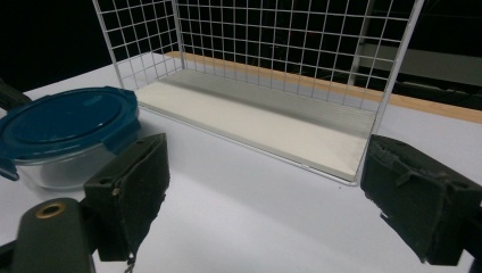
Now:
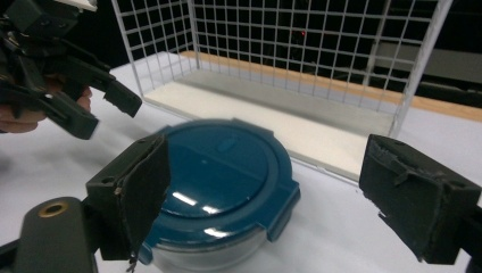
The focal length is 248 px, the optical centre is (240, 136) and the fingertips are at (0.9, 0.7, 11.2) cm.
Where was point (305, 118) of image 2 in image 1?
[289, 117]
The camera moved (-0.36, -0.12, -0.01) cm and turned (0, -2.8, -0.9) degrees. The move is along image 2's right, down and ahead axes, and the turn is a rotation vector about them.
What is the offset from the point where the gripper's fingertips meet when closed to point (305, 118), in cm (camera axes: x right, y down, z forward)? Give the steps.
Same point in image 1: (289, 117)
Lens distortion: small
With the camera's turn undone = (289, 117) rotated by (0, 2.8, 0.9) degrees = (302, 118)
Parallax in x = 302 - 305 = -3 px, too small to triangulate
Depth by eye ~ 36.5 cm
Right of the camera = (x - centre x) * depth / focal length = (305 - 240) * 36.5 / 248 = 9.6 cm
Down from the camera = (y - centre y) * depth / focal length = (118 - 136) * 36.5 / 248 = -2.6 cm
From the fingertips = (right, down, depth) - fingertips = (9.6, -2.6, 36.5) - (0.9, 0.7, 11.2) = (8.7, -3.3, 25.3) cm
Between the fingers? no
